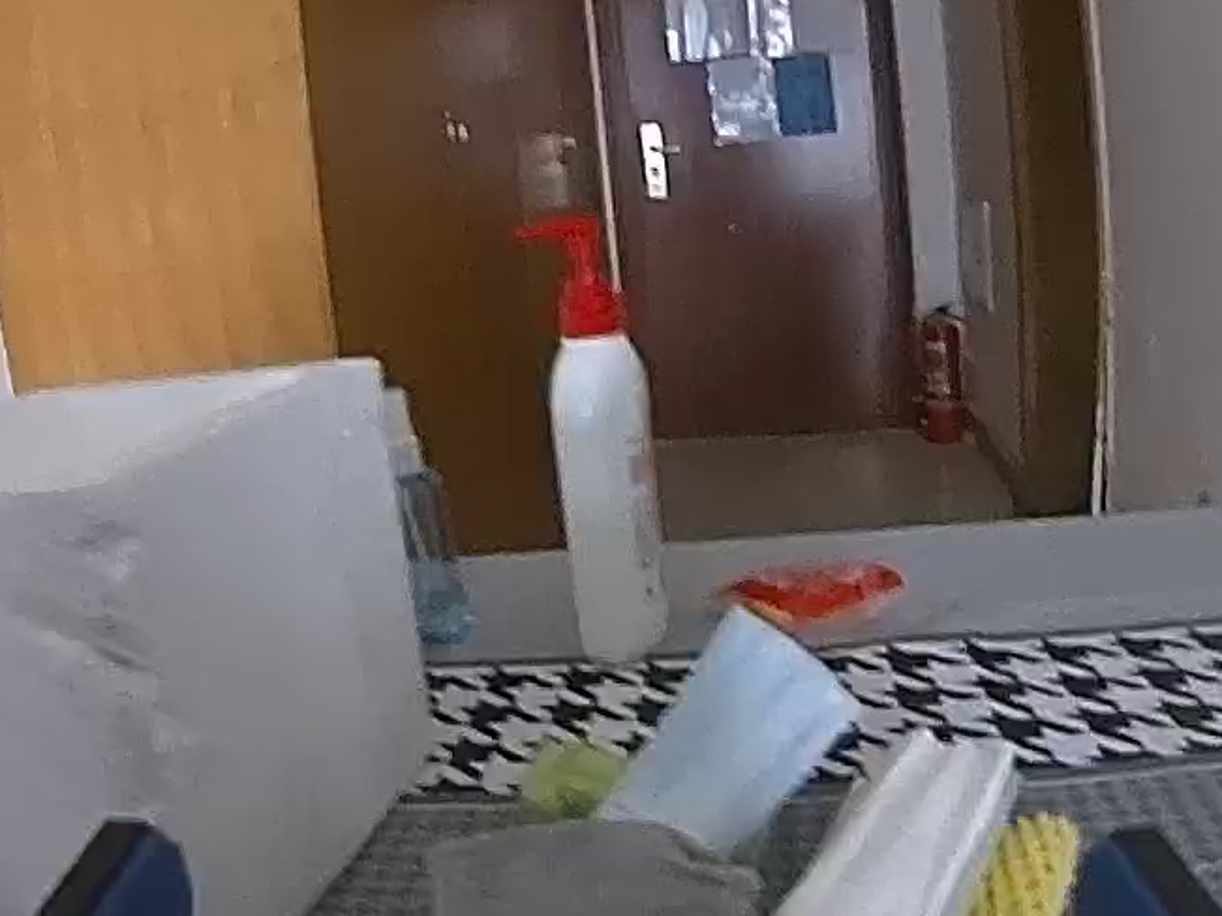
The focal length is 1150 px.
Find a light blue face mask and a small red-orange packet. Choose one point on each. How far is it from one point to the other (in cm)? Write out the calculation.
Light blue face mask: at (738, 725), depth ≈ 33.1 cm
Small red-orange packet: at (815, 588), depth ≈ 52.5 cm
Difference across the image ≈ 6.0 cm
Depth difference = 52.5 - 33.1 = 19.4 cm
Total distance = √(difference across the image² + depth difference²) = √(6.0² + 19.4²) = 20.3 cm
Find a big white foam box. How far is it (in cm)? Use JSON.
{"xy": [104, 659], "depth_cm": 27.4}
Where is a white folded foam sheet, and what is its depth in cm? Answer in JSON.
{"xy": [901, 847], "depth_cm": 30.5}
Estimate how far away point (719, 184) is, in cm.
384.7
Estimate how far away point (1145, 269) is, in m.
1.806
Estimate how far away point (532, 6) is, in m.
2.871
